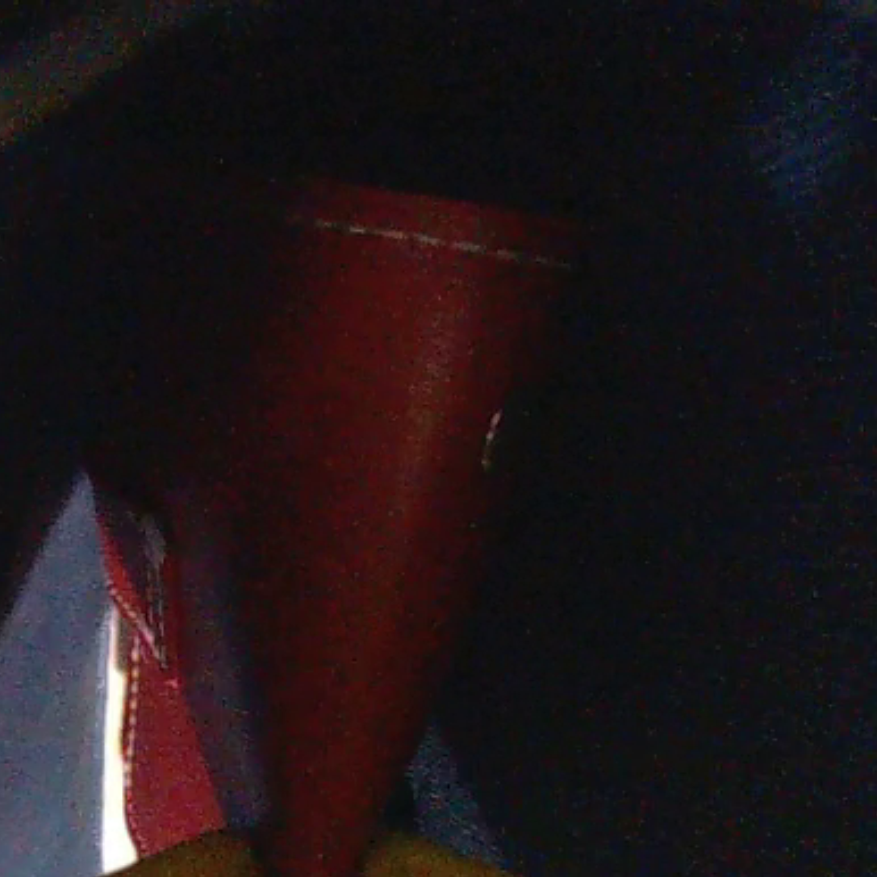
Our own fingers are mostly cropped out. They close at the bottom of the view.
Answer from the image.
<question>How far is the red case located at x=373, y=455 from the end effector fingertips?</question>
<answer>About 45 millimeters.</answer>
